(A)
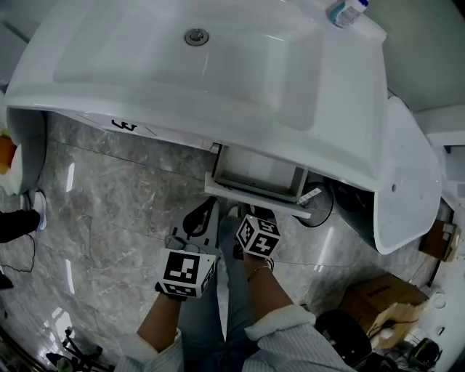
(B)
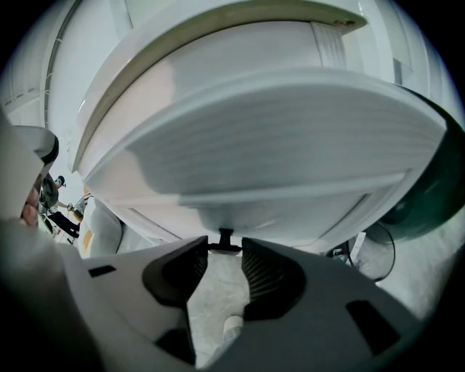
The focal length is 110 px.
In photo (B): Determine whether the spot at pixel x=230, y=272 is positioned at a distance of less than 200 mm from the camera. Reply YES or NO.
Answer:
NO
